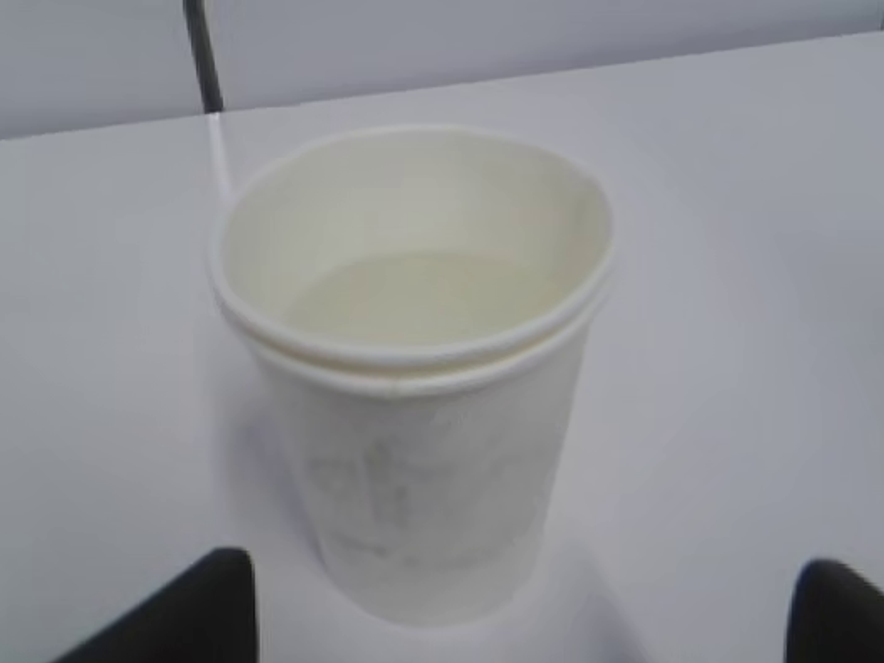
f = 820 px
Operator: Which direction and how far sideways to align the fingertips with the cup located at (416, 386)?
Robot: 1.6 centimetres left
